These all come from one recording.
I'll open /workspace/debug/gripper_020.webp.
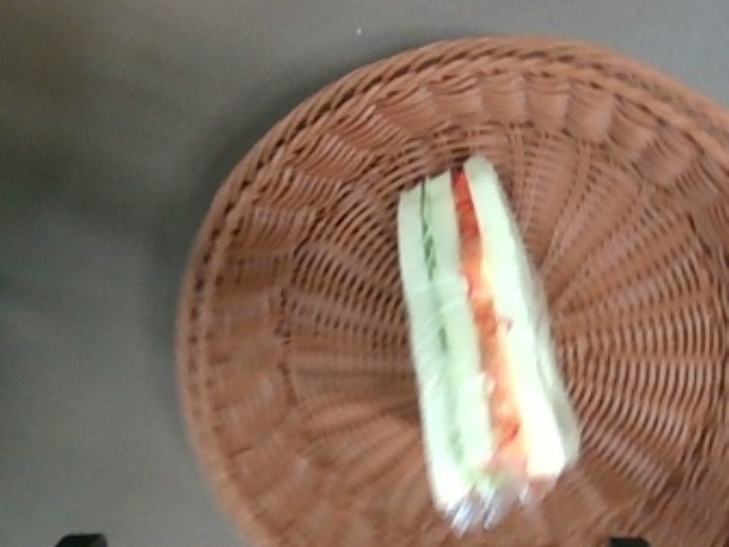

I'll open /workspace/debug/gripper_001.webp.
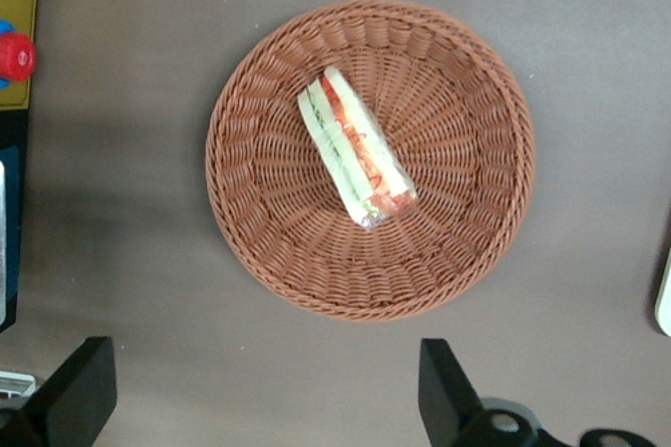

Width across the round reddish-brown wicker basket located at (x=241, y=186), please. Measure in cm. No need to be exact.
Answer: Approx. 29 cm
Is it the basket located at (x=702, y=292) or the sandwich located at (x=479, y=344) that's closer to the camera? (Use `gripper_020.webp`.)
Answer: The sandwich
